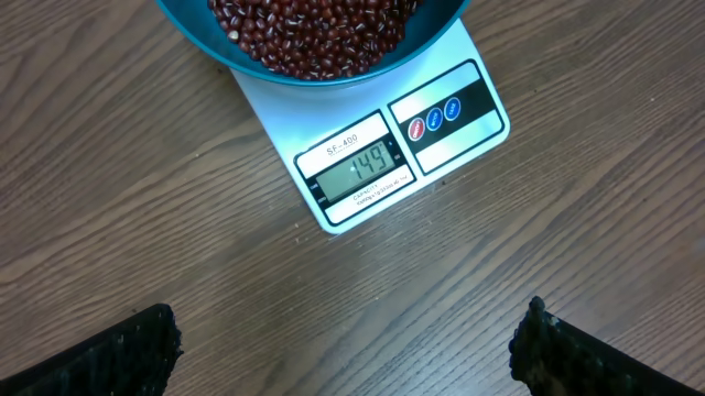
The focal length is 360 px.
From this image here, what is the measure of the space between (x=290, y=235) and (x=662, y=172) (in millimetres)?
288

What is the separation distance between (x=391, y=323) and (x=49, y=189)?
0.864ft

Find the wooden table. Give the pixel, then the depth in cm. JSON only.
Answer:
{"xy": [133, 165], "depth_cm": 25.3}

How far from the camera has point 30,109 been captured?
24.9cm

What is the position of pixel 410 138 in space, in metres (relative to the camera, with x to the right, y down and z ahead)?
(0.038, -0.042, 0.244)

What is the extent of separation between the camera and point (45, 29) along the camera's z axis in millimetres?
248

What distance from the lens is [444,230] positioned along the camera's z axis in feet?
0.869

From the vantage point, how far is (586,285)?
27.1 cm

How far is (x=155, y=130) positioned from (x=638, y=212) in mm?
365

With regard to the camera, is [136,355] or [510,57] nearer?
[136,355]

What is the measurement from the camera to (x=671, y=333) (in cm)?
27.5

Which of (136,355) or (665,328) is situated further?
(665,328)

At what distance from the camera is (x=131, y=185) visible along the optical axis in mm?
253

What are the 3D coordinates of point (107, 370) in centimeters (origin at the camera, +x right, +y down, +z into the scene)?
(-4.9, 3.4, 7.0)

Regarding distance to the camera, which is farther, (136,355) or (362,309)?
(362,309)

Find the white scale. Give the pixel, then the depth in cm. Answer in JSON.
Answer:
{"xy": [275, 116], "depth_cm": 23.6}

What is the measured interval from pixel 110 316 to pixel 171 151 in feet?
0.414

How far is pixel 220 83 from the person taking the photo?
255 millimetres

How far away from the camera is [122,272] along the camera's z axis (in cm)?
25.4
